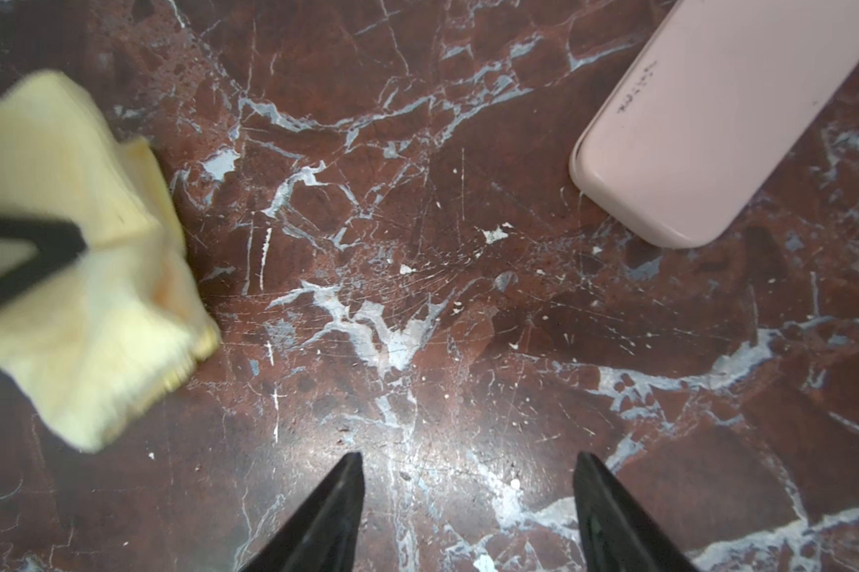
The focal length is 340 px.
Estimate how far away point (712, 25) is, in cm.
13.5
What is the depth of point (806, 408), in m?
0.16
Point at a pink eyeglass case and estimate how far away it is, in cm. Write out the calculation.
Position in the image: (724, 104)
Opposite edges: (667, 15), (808, 126)
Size in pixels = sqrt((808 - 667)^2 + (126 - 15)^2) = 179 px
True size ≈ 7.0 cm
Distance from the camera = focal length * true size / size in pixels = 340 * 7.0 / 179 = 13.3 cm
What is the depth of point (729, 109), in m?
0.14
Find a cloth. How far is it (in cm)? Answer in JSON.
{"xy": [92, 294], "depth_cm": 14.9}
